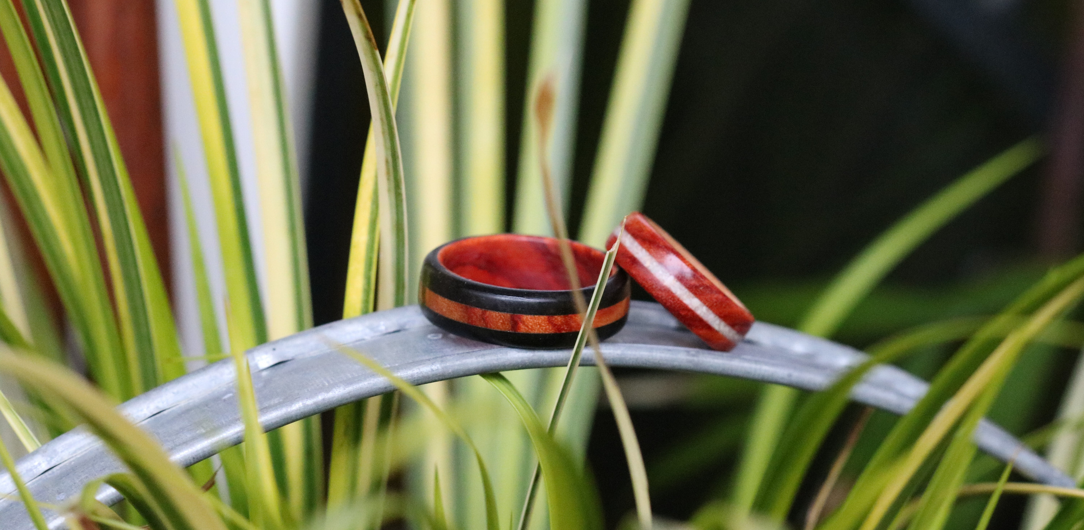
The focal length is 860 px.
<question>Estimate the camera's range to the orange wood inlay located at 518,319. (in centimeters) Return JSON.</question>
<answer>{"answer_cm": 9.3}</answer>
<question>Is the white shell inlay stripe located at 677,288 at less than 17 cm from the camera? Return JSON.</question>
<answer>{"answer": true}</answer>
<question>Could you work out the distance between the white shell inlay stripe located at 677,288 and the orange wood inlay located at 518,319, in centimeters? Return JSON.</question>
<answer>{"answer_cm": 2.0}</answer>
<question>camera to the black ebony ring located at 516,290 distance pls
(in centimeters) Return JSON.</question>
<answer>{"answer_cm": 9.3}</answer>
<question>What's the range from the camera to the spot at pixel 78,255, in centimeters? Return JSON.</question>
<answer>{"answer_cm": 10.7}</answer>
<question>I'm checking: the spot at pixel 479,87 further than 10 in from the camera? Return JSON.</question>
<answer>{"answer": false}</answer>
